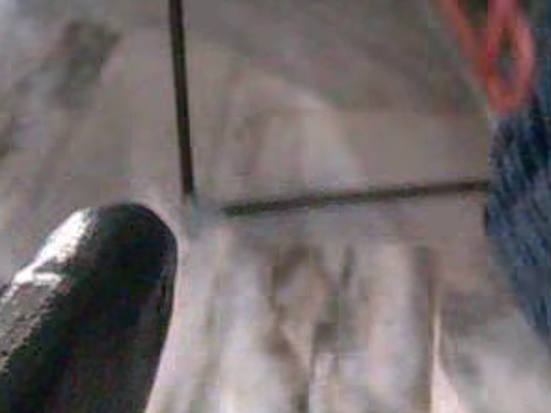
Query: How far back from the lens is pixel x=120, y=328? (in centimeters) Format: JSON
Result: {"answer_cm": 8}
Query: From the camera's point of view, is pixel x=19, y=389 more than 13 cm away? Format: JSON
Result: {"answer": false}
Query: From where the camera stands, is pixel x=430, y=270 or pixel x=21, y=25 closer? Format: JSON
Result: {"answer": "pixel x=430, y=270"}
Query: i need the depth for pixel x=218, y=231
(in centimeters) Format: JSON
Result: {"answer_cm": 106}
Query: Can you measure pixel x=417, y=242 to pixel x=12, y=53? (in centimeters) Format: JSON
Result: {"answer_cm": 70}
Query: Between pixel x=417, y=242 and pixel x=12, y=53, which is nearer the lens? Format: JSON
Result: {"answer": "pixel x=417, y=242"}
